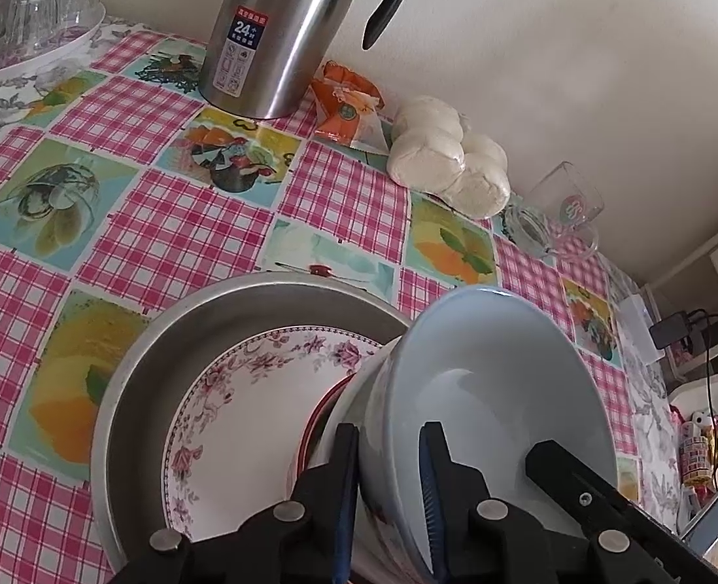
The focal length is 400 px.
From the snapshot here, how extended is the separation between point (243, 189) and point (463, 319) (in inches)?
10.30

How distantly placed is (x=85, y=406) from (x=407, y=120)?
410 mm

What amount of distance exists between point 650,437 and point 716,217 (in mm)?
470

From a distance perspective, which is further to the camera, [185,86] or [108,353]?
[185,86]

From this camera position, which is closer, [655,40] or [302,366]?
[302,366]

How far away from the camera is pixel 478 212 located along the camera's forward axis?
454mm

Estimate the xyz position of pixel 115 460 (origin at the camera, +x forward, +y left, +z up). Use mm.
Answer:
(137, 106, -68)

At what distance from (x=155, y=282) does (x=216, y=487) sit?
0.152 m

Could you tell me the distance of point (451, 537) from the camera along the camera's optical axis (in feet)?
0.223

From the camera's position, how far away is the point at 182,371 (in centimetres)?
17.7

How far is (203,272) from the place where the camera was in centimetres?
27.8

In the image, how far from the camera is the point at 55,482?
0.160 m

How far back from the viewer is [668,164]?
50.1cm

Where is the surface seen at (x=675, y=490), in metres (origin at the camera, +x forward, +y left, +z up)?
(0.403, -0.471, -0.284)

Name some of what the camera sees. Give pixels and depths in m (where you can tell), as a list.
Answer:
- glass mug (558, 216)
- steel thermos (290, 6): 0.301 m
- floral plate (251, 399): 0.206 m
- pale blue bowl (493, 399): 0.153 m
- orange packet (346, 105): 0.402 m
- steel pan (192, 334): 0.190 m

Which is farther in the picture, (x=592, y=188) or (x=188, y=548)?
(x=592, y=188)

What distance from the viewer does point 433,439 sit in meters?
0.103

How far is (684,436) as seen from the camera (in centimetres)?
48.7
